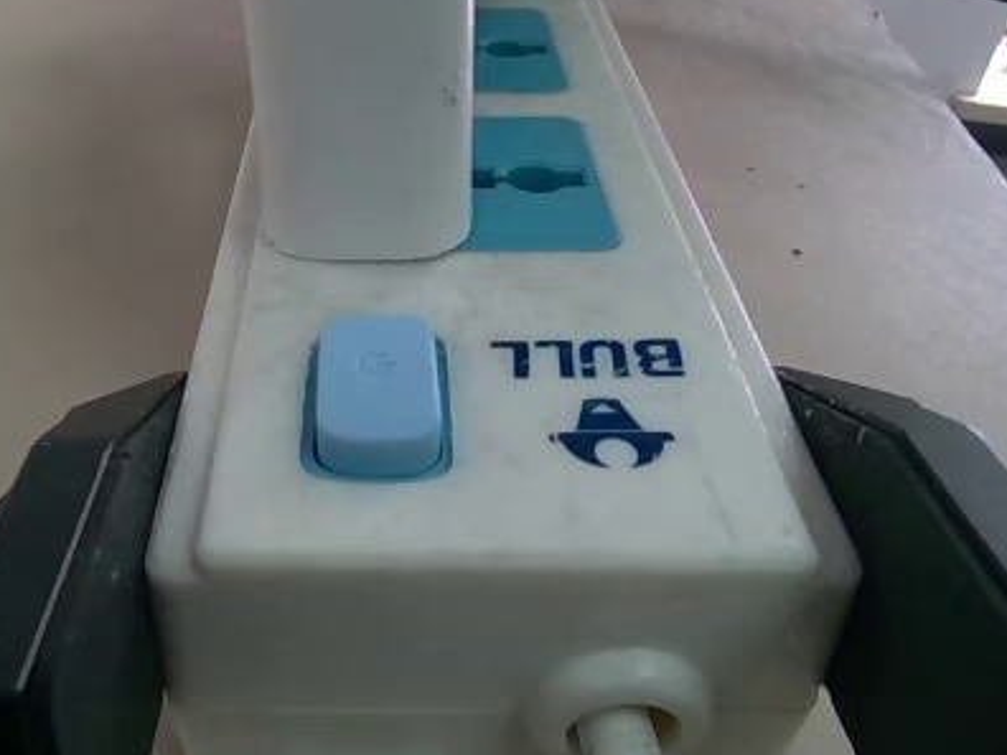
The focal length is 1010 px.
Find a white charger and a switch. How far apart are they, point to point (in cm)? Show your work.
White charger: at (354, 3), depth ≈ 9.2 cm
Switch: at (372, 402), depth ≈ 8.6 cm
Gap across the image ≈ 3.6 cm
Depth gap = 9.2 - 8.6 = 0.6 cm
Distance = √(gap across the image² + depth gap²) = √(3.6² + 0.6²) = 3.6 cm
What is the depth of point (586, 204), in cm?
11.8
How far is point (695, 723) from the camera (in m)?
0.083
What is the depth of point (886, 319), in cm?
17.1
